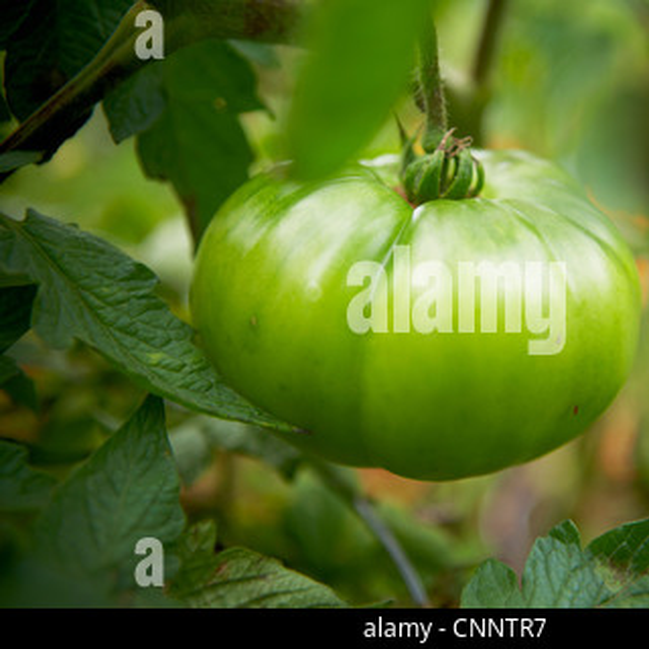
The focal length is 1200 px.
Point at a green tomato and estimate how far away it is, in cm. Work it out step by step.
Location: (422, 315)
Edges: (191, 299), (637, 331)
Apparent span = sqrt((637 - 191)^2 + (331 - 299)^2) = 447 px
Physical span ≈ 9.2 cm
Distance = focal length * physical span / apparent span = 1200 * 9.2 / 447 = 24.7 cm
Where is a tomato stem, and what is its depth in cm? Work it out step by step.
Location: (430, 88)
Edges: (428, 19), (435, 147)
Apparent span = sqrt((435 - 428)^2 + (147 - 19)^2) = 128 px
Physical span ≈ 2.8 cm
Distance = focal length * physical span / apparent span = 1200 * 2.8 / 128 = 26.2 cm
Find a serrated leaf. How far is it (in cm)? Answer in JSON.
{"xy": [597, 568], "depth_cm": 24.6}
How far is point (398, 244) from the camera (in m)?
0.25
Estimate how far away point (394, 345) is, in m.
0.24
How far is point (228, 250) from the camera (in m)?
0.26
